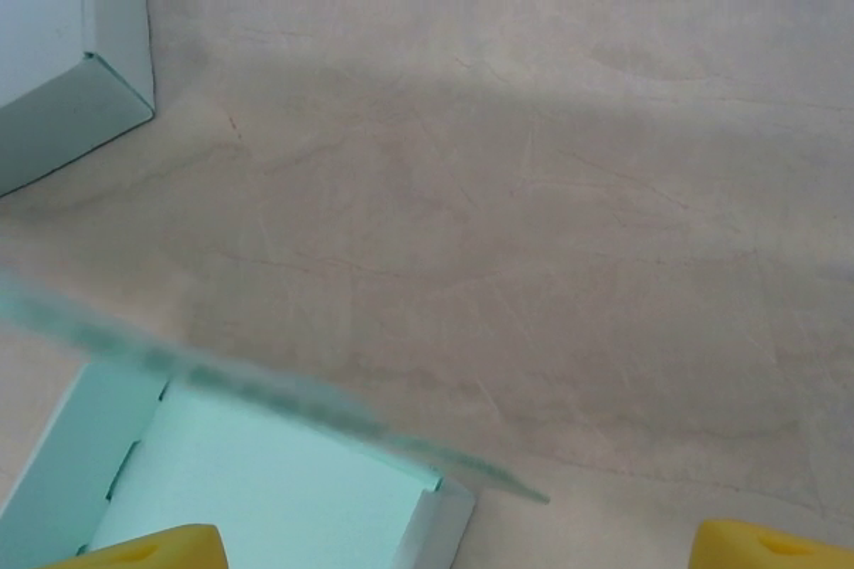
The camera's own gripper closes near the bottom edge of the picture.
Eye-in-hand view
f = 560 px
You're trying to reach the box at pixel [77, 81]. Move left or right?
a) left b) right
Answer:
a) left
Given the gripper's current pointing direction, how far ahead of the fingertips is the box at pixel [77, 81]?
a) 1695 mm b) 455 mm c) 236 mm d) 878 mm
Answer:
c) 236 mm
